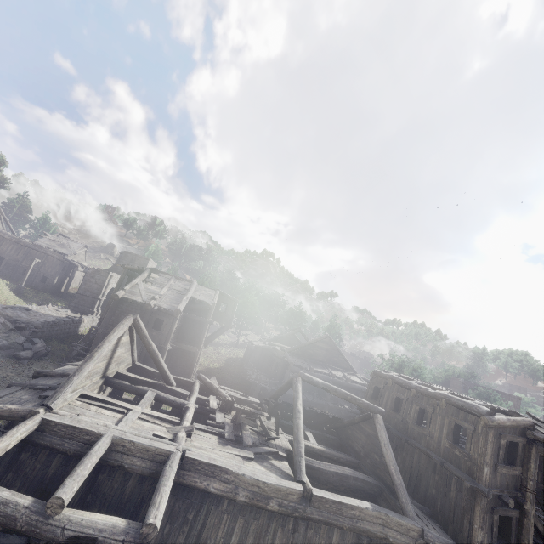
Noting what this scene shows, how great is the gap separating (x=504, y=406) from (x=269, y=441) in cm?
2973

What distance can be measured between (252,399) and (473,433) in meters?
12.2

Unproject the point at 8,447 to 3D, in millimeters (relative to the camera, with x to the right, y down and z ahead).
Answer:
(-7076, 4706, 7293)

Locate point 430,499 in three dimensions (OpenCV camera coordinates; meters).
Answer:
(7.49, 10.74, 12.84)

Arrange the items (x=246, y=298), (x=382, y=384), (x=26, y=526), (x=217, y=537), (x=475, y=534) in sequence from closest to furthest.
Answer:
1. (x=26, y=526)
2. (x=217, y=537)
3. (x=475, y=534)
4. (x=382, y=384)
5. (x=246, y=298)

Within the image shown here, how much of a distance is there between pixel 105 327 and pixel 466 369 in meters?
74.6

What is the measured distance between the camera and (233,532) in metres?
8.89

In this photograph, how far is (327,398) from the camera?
85.7ft

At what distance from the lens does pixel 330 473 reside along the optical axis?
38.7ft

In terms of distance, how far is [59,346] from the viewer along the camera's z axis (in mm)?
23484

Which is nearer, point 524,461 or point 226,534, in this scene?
point 226,534

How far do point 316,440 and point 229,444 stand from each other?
23.3 ft

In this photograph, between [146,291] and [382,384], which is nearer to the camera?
[382,384]

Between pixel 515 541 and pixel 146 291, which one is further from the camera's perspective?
pixel 146 291

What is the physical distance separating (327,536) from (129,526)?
6.67 metres

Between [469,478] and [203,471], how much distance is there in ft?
36.6

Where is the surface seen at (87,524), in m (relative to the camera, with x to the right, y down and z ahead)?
(-4.41, 6.03, 6.49)

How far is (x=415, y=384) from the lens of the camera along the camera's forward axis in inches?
642

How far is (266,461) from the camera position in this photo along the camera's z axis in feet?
35.6

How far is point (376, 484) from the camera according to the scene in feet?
39.5

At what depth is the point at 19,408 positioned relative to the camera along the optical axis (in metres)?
8.82

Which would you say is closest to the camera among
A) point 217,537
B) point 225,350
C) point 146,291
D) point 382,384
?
point 217,537

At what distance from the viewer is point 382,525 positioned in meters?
9.72
